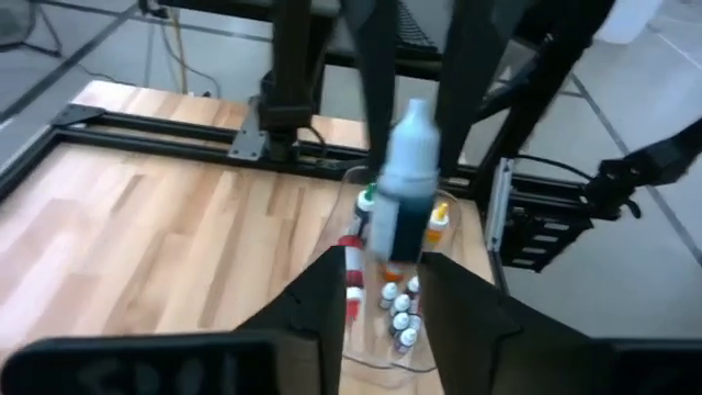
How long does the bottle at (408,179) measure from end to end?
1.8 in
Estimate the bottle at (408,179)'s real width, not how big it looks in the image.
0.6 in
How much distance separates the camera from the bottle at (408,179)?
3.7 in
